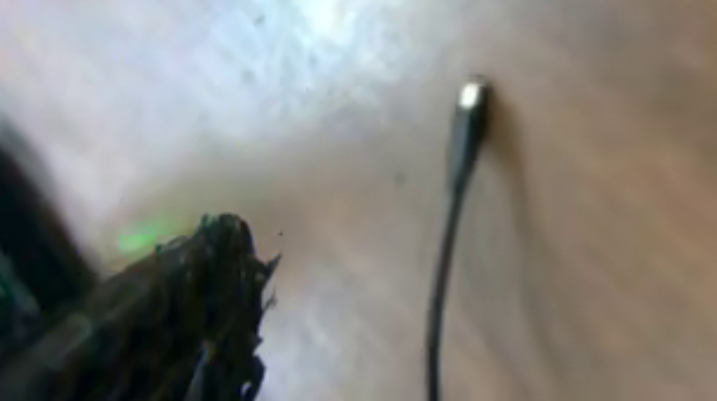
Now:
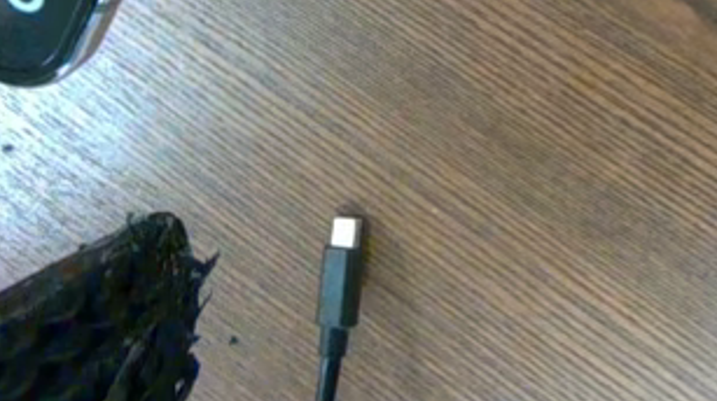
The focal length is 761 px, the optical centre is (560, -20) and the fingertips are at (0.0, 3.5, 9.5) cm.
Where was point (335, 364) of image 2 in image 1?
[457, 202]
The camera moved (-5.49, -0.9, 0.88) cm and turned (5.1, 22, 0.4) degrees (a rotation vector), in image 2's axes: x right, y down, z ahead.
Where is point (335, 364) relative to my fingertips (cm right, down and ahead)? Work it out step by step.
Match in image 1: (457, 202)
Lens distortion: small
With the camera's turn undone = (457, 202) rotated by (-5.1, -22, -0.4) degrees = (118, 319)
Shift in x = 118 - 335 = -217 px
Pixels from centre = 118 - 560 = -442 px
Depth = (focal length · move right - pixels from centre · move ahead) / shift = (761 · (-5.49) - (-442) · 0.88) / (-217) = (-4177.89 - (-388.96)) / (-217) = -3788.93 / (-217) = 17.5 cm
Right of the camera = (x - centre x) · depth / focal length = (335 - 560) · 17.5 / 761 = -5.2 cm
Down from the camera = (y - centre y) · depth / focal length = (364 - (-20)) · 17.5 / 761 = 8.8 cm
Offset = (right, down, depth) - fingertips = (-5.2, 8.8, 17.5) - (0.0, 3.5, 9.5) = (-5.2, 5.3, 8.0) cm
Would the fingertips close on that exact spot? no
